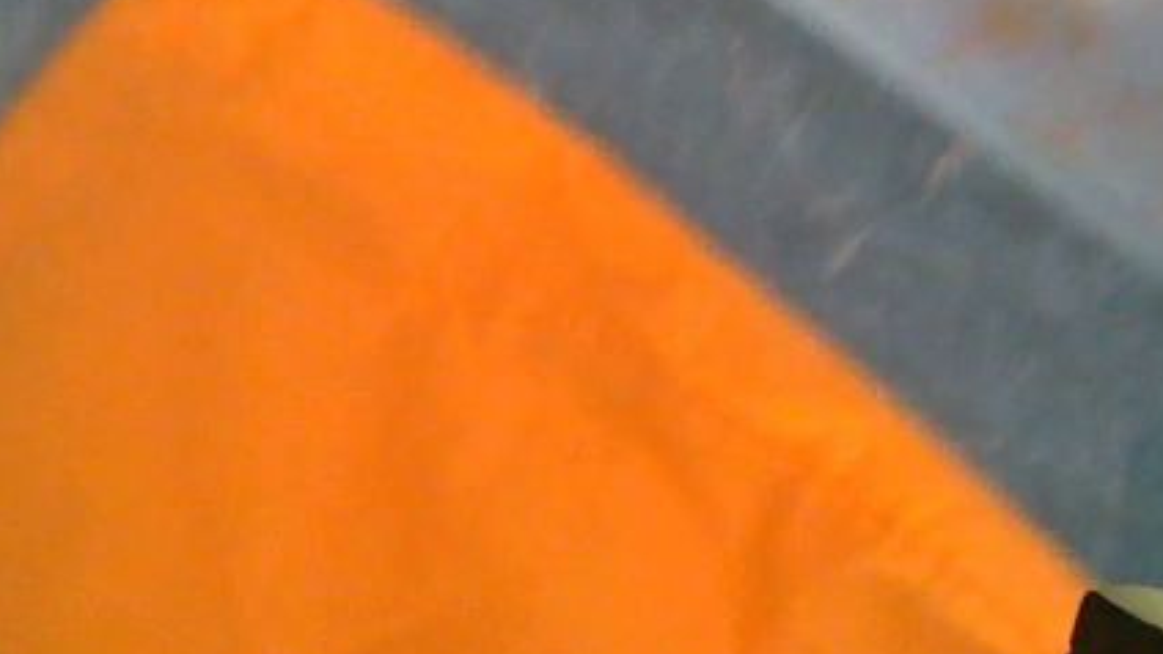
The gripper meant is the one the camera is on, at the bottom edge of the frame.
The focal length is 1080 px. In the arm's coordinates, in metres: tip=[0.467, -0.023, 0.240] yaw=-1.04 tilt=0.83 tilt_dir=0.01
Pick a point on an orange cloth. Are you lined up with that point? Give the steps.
Orange cloth: pixel (411, 531)
Spot straight below the gripper: (144, 564)
Offset right in the image ≈ 0.071 m
Offset up in the image ≈ 0.007 m
Image right, in the arm's axes = (cos(yaw), sin(yaw)) = (cos(-1.04), sin(-1.04)) = (0.506, -0.862)
Image up, in the arm's axes = (-sin(yaw), cos(yaw)) = (0.862, 0.506)
Move = offset right × image right + offset up × image up = 0.071 × (0.506, -0.862) + 0.007 × (0.862, 0.506) = (0.042, -0.058) m
Goal = tip + move = (0.467, -0.023) + (0.042, -0.058) = (0.509, -0.081) m
Distance to move = √(0.042² + (-0.058)²) = 0.072 m
Lined up (within 0.02 m)? 0.072 ≥ 0.02, so no
